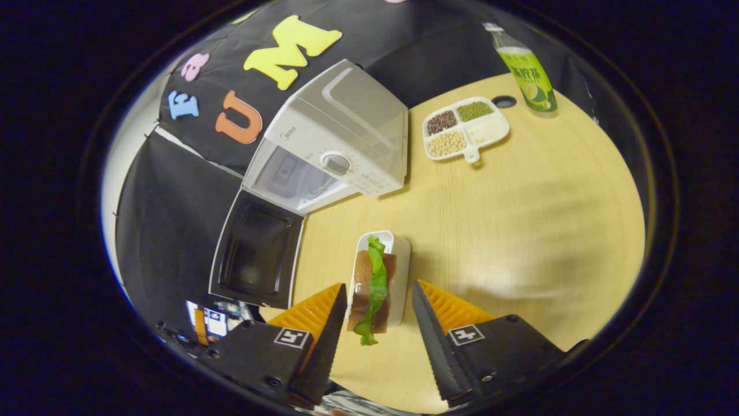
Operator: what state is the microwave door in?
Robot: wide open
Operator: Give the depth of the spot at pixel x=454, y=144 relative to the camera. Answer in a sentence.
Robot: Measured from the camera, the spot at pixel x=454, y=144 is 27.6 centimetres away.
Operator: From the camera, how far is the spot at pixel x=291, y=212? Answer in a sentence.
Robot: Looking through the camera, the spot at pixel x=291, y=212 is about 56.5 centimetres away.
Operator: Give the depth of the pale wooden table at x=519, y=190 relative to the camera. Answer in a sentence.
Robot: Relative to the camera, the pale wooden table at x=519, y=190 sits at a depth of 17.9 centimetres.
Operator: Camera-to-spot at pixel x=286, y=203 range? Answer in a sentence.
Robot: Judging by eye, the spot at pixel x=286, y=203 is 54.5 centimetres from the camera.
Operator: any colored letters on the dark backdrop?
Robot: Yes, there are several colored letters on it.
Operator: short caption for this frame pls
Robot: Gripper over a sandwich near a microwave
